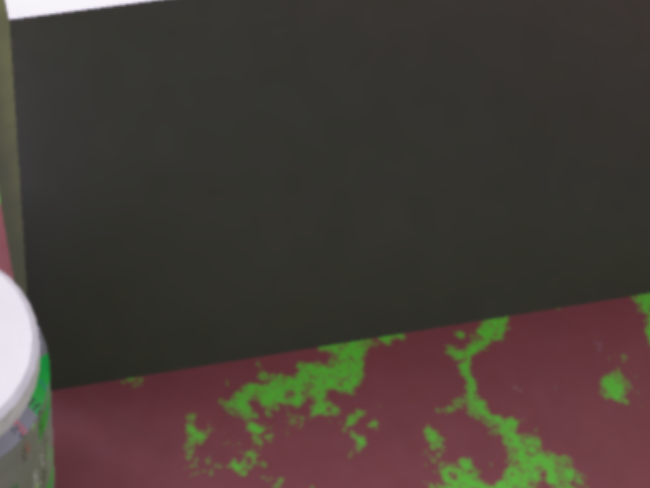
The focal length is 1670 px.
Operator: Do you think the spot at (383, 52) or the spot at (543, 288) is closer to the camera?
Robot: That's the spot at (383, 52).
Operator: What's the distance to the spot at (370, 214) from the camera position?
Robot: Depth: 0.546 meters.
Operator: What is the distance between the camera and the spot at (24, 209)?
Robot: The camera is 0.491 meters from the spot at (24, 209).
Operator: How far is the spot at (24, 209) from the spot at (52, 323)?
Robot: About 0.076 meters apart.
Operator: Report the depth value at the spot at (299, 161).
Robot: 0.506 meters, roughly.
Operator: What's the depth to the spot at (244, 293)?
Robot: That's 0.573 meters.
